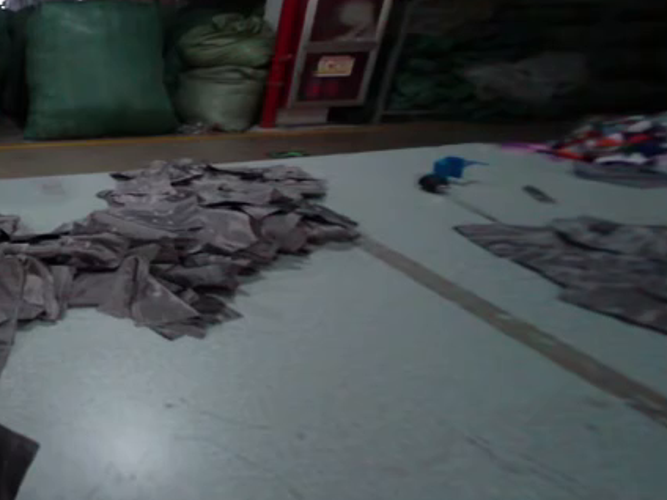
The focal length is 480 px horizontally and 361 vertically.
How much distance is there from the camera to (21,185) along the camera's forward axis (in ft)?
3.215

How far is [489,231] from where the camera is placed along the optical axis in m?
1.194

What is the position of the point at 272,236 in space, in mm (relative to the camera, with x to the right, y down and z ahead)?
(-83, -23, 861)

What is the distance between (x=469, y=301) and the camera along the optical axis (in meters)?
0.890

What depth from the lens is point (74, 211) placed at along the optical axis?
927mm

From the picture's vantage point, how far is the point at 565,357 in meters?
0.798

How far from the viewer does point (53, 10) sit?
3752 millimetres

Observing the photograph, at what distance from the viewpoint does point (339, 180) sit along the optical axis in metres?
1.364

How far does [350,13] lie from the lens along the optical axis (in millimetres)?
5271

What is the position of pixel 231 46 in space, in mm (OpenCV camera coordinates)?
(-764, -2624, 4734)

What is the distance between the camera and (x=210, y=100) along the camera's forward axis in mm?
5062
